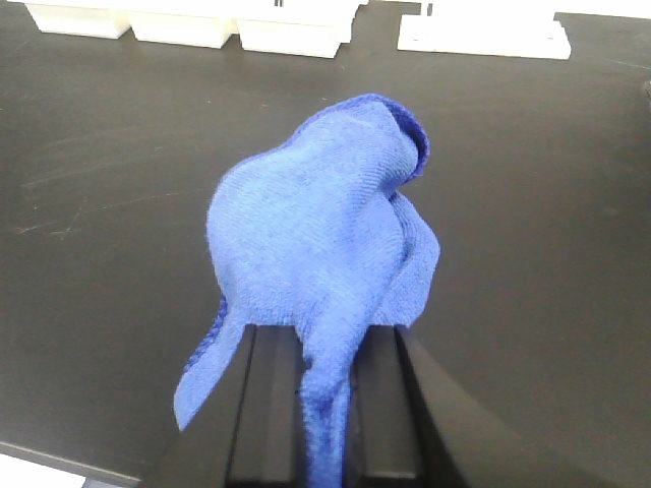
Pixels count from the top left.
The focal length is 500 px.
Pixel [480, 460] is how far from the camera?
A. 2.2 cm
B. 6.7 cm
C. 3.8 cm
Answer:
B. 6.7 cm
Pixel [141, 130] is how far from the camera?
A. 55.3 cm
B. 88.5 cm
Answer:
A. 55.3 cm
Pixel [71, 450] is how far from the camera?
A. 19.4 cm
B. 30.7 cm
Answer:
B. 30.7 cm
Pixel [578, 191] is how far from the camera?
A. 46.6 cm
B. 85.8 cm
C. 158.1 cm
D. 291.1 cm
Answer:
A. 46.6 cm
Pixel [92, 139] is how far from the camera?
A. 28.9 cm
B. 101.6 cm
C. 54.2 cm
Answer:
C. 54.2 cm
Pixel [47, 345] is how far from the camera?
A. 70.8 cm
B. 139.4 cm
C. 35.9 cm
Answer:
C. 35.9 cm
